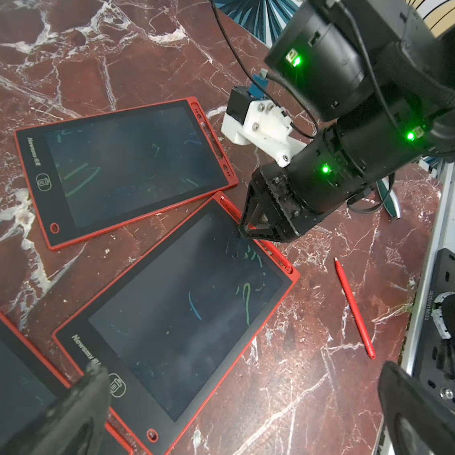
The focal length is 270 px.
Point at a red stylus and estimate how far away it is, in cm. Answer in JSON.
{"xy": [339, 269], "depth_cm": 35.6}
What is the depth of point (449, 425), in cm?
6.6
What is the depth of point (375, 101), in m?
0.18
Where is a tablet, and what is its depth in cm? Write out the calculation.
Position in the image: (116, 166)
Endpoints: (30, 192), (212, 130)
Size in pixels = √((212 − 30)² + (192 − 130)²) = 192 px
Real size ≈ 22.4 cm
Depth = focal length × real size ÷ size in pixels = 270 × 22.4 ÷ 192 = 31.5 cm
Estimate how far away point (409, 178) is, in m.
0.47
